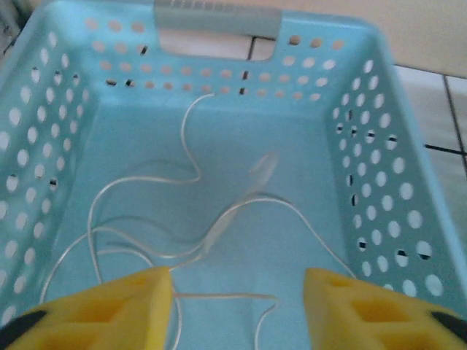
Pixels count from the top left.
Where do I need to move, side to side and up and down, to be pointing at the light blue basket at <93, 112> in cm? Count left and up as positive.
(11.0, 1.8)
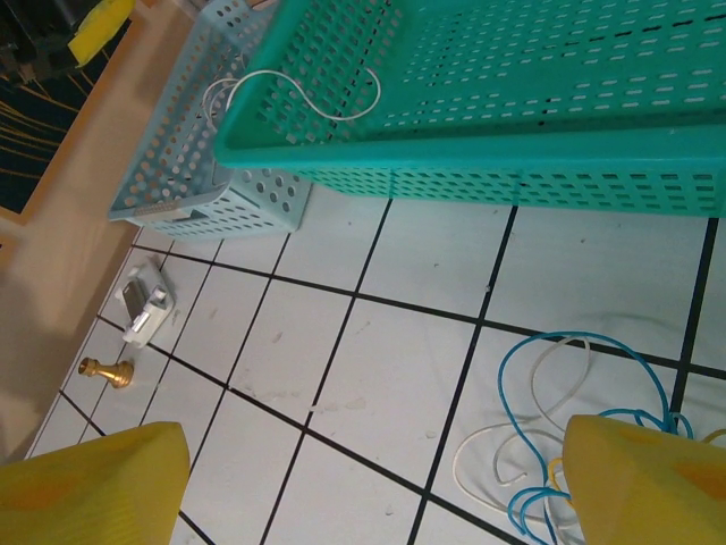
Where do I need to move, side to side and up and down, to be pointing at the teal basket at <548, 102> in cm? Use signs: + is left and up.
(-11.8, 4.5)
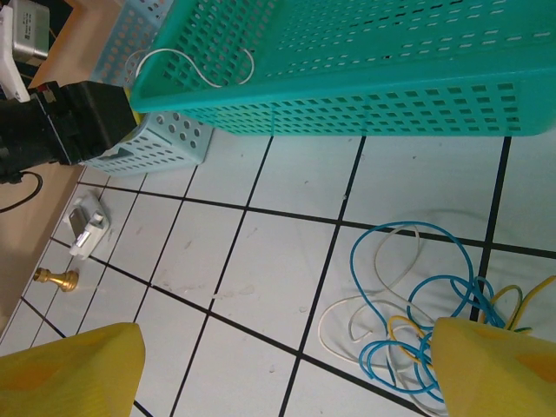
Where do I need to move, side to side and up and down, to be pointing at the teal basket at <334, 48> in cm? Positive means left and up.
(-5.3, 6.7)
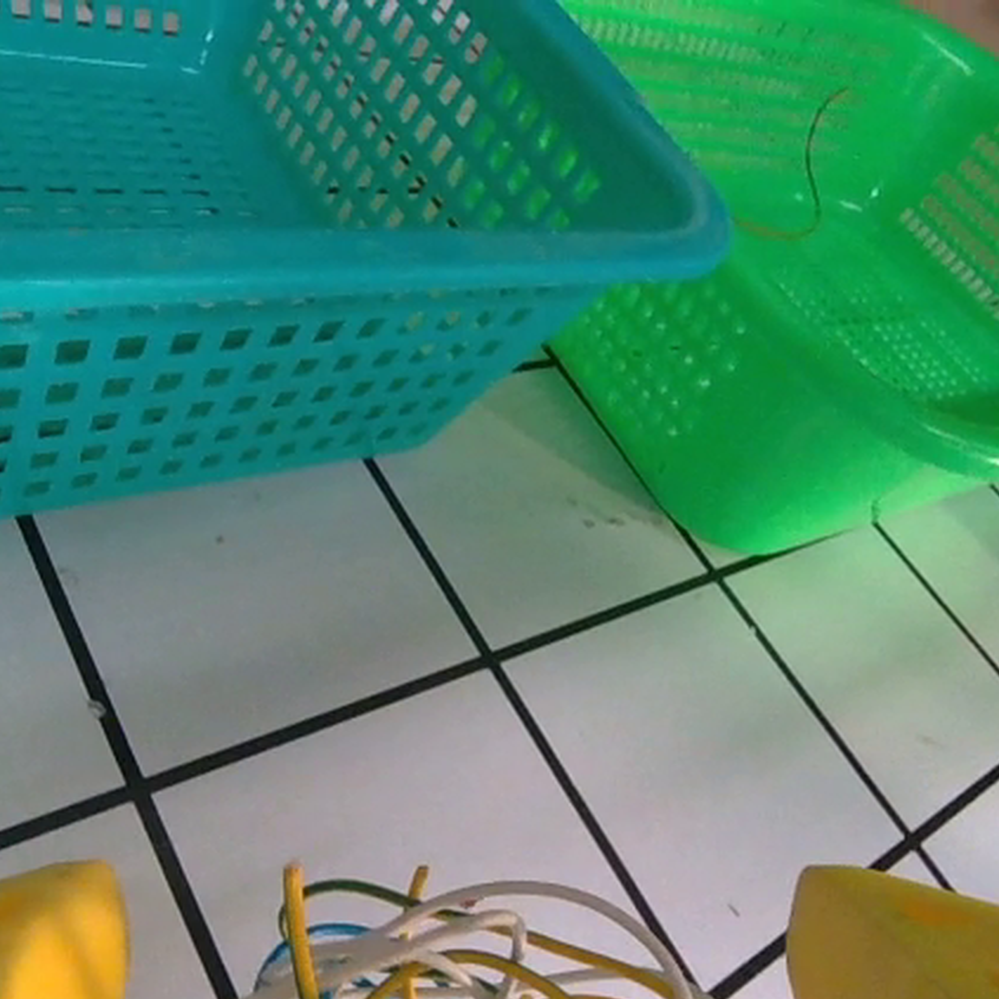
Where do I need to move, side to side and up and down, to be pointing at the teal basket at <34, 253> in cm? Count left and up as positive.
(5.9, 5.4)
